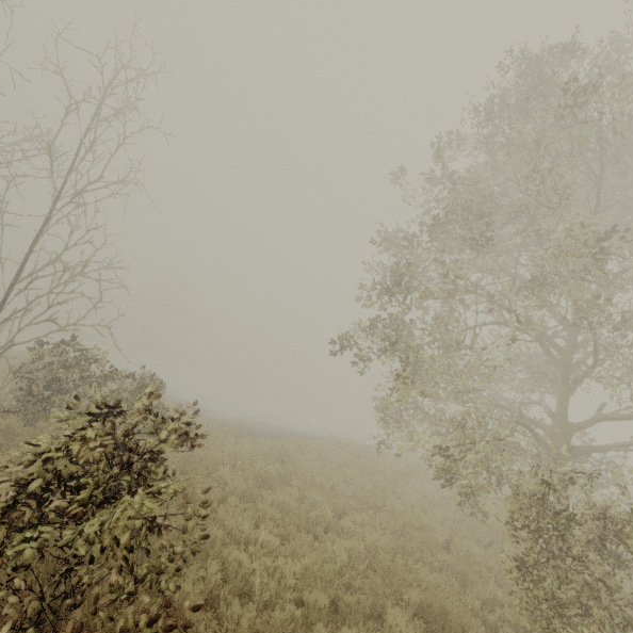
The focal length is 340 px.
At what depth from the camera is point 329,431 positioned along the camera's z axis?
23.9 m

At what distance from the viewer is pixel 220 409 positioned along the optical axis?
21.5 m

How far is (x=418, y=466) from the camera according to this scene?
52.4ft

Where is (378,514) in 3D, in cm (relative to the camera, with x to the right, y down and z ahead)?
(170, 544, 959)

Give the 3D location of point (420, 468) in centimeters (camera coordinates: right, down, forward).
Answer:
(471, 692, 1590)

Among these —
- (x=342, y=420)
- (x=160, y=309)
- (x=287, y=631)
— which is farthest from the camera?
(x=160, y=309)

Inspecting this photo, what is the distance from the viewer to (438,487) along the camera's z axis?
14.2 metres

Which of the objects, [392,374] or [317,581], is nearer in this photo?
[317,581]

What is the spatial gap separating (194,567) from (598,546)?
5947 millimetres

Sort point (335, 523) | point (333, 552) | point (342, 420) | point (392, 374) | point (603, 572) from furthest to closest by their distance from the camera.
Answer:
point (342, 420)
point (392, 374)
point (335, 523)
point (333, 552)
point (603, 572)

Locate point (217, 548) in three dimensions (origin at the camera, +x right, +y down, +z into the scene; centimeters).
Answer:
(-154, 360, 535)

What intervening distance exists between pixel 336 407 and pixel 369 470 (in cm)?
3213

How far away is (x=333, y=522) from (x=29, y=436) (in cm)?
821

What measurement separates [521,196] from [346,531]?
878cm

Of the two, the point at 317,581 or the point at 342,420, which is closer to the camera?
the point at 317,581

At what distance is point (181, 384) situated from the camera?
3002cm

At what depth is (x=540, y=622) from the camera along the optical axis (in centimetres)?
567

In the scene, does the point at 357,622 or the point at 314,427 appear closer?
the point at 357,622

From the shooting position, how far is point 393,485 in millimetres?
12559

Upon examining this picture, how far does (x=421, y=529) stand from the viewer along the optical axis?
9.31 metres
